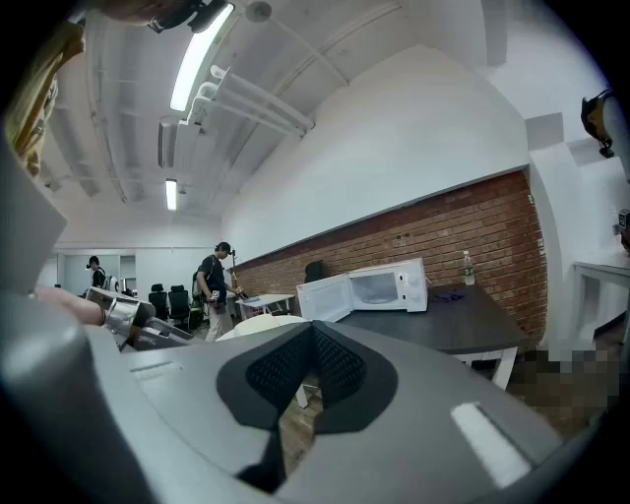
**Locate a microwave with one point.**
(385, 286)

